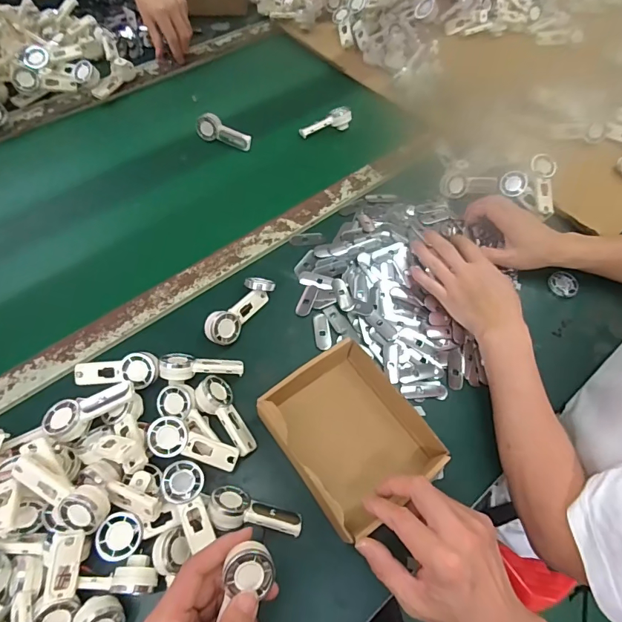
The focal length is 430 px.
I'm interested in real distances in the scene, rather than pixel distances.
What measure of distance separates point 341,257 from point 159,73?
547 mm

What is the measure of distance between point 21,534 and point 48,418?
0.353ft

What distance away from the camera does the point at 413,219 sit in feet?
2.08

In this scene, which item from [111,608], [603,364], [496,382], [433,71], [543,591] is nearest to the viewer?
[111,608]

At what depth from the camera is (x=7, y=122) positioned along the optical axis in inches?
28.06

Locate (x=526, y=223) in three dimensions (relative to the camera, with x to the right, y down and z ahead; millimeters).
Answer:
(299, -121, 592)

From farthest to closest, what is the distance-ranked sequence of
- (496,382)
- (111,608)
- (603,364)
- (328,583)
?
(603,364)
(496,382)
(328,583)
(111,608)

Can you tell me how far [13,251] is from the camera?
611mm

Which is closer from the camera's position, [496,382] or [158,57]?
[496,382]

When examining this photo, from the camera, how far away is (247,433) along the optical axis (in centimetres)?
47.2

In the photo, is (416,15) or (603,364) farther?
(416,15)

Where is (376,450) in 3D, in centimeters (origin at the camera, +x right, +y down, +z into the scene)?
(7.5, 16.0, 48.7)

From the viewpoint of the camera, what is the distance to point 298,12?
2.868ft

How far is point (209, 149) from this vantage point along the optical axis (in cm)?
72.4

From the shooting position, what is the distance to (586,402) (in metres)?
0.51

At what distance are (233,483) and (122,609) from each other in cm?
14.1

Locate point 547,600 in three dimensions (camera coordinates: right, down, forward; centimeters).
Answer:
(37.5, 45.8, 67.7)

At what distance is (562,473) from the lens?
1.350 ft

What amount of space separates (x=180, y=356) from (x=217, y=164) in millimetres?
368

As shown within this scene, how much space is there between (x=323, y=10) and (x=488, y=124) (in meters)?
0.43

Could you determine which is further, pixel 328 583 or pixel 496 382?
pixel 496 382

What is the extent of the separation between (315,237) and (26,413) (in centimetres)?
41.8

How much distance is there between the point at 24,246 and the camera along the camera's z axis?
0.62 meters
